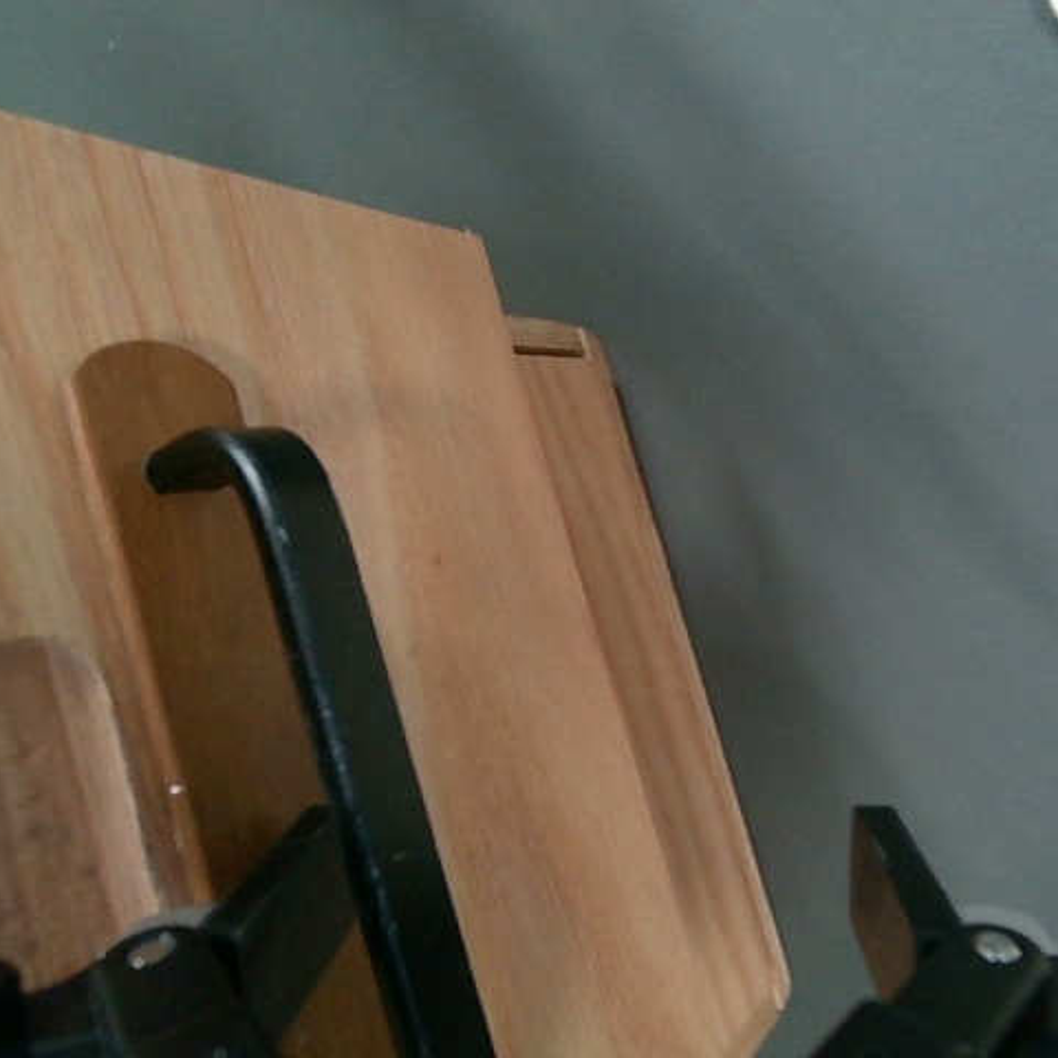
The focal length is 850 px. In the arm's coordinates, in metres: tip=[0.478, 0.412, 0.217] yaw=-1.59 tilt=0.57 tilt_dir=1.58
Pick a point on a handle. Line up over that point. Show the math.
Handle: pixel (325, 640)
Where the gripper would land: (931, 586)
Offset right in the image ~ -0.022 m
Offset up in the image ~ 0.040 m (as if seen from straight overhead; perspective puts the point's pixel below the landing spot)
Image right, in the arm's axes = (cos(yaw), sin(yaw)) = (cos(-1.59), sin(-1.59)) = (-0.019, -1.000)
Image up, in the arm's axes = (-sin(yaw), cos(yaw)) = (1.000, -0.019)
Move = offset right * image right + offset up * image up = -0.022 * (-0.019, -1.000) + 0.040 * (1.000, -0.019) = (0.040, 0.021) m
Goal = tip + move = (0.478, 0.412) + (0.040, 0.021) = (0.518, 0.433) m
Distance to move = sqrt(0.040**2 + 0.021**2) = 0.045 m
Lined up already (within 0.02 m)? 0.045 >= 0.02, so no
